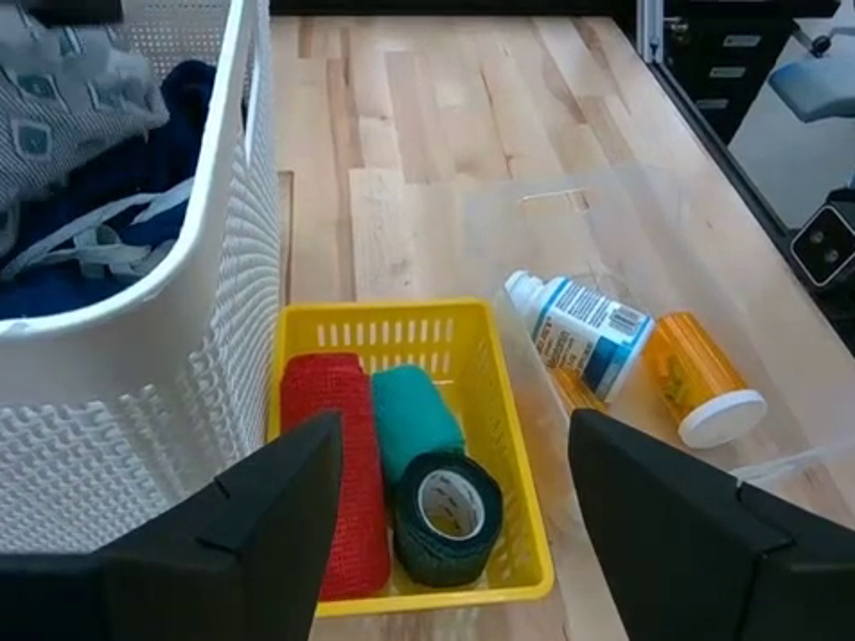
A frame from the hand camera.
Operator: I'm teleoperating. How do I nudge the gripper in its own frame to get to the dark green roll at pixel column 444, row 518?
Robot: Measured from the fingertips in the gripper's frame, the dark green roll at pixel column 444, row 518 lies 0.6 centimeters to the right, 11.4 centimeters down and 12.2 centimeters forward.
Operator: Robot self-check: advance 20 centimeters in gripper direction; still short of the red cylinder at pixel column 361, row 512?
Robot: no
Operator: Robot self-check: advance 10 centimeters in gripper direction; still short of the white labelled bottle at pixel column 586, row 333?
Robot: yes
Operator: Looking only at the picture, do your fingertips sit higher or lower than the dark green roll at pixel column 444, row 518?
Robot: The fingertips are higher in the picture.
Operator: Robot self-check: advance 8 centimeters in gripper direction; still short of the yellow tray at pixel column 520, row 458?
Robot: yes
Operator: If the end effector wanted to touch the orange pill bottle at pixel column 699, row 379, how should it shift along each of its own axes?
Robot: Using the gripper's own axes, the move from the fingertips to the orange pill bottle at pixel column 699, row 379 is 15.6 centimeters to the right, 8.3 centimeters down and 20.5 centimeters forward.
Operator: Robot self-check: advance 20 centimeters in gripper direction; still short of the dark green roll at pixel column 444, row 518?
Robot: no
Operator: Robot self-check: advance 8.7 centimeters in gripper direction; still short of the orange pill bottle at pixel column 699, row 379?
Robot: yes
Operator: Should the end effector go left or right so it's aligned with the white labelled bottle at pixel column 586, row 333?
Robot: The white labelled bottle at pixel column 586, row 333 lies to the gripper's right.
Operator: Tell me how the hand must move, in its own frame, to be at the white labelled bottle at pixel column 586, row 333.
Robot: The fingertips will meet the white labelled bottle at pixel column 586, row 333 after a gripper-frame move of 8.9 centimeters to the right, 5.7 centimeters down and 20.9 centimeters forward.
